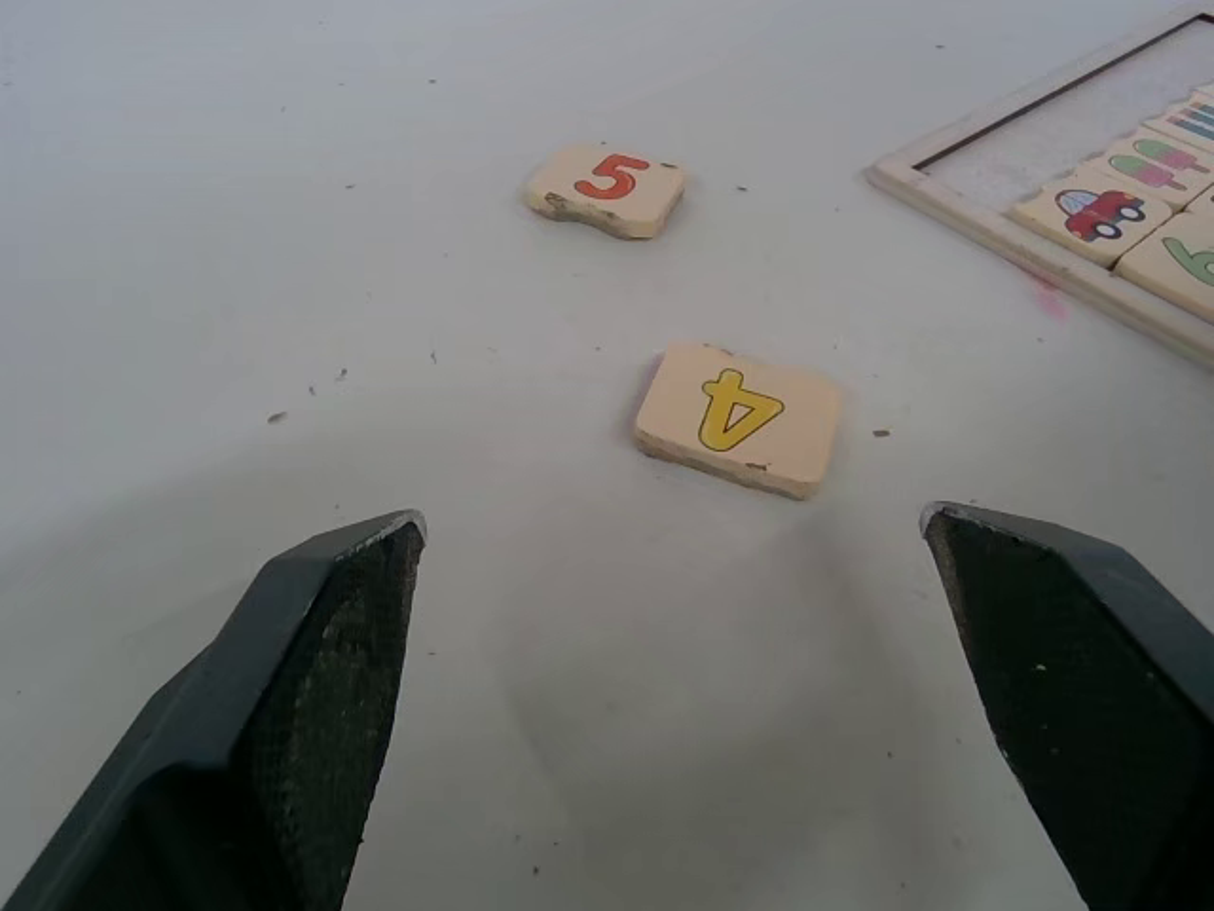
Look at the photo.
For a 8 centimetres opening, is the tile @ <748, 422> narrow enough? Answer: yes
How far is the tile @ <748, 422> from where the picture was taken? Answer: Relative to the camera, the tile @ <748, 422> sits at a depth of 13.6 centimetres.
